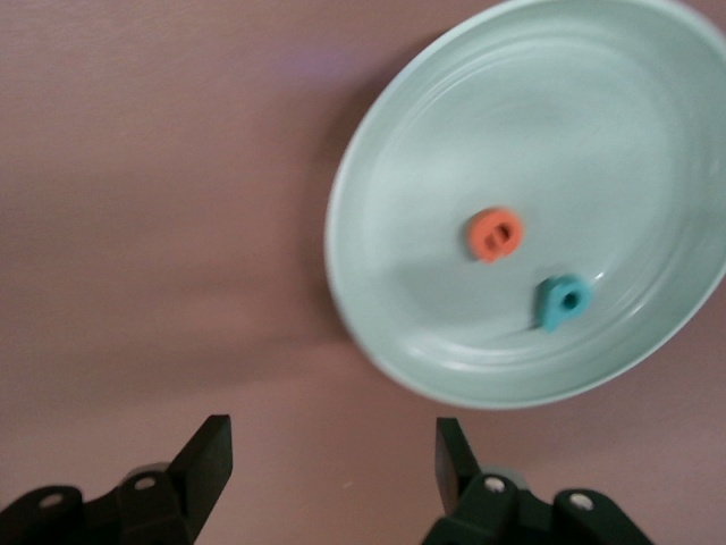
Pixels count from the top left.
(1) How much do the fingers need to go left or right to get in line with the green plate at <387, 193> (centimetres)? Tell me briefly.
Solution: 2.1 cm right.
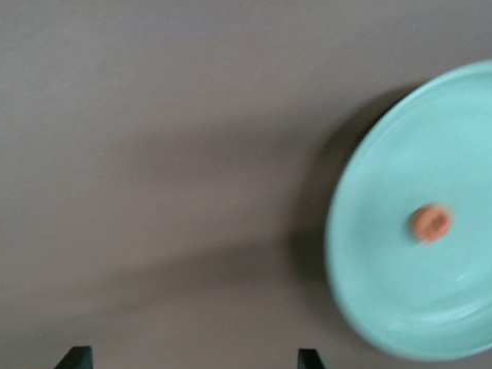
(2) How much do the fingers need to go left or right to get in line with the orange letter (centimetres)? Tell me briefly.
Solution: 15.1 cm right.
